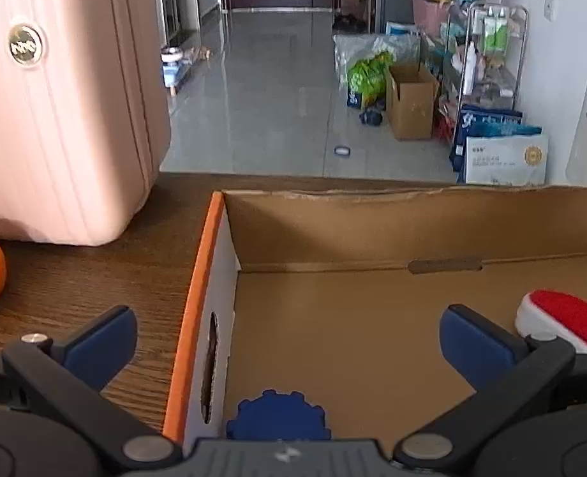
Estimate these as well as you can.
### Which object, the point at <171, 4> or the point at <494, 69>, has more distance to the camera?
the point at <171, 4>

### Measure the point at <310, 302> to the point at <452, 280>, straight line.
approx. 0.1 m

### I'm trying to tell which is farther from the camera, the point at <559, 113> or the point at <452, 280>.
the point at <559, 113>

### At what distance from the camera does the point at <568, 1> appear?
approx. 1.2 m

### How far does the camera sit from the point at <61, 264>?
approx. 0.4 m

